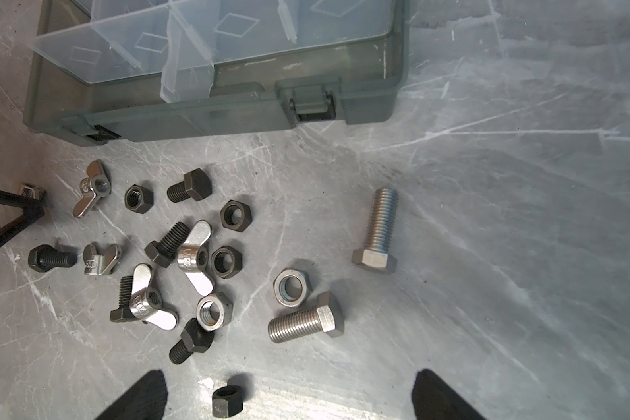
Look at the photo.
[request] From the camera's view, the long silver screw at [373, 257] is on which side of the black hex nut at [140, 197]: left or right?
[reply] Right
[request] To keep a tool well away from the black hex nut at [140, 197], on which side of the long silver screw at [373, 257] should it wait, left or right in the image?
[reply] Right
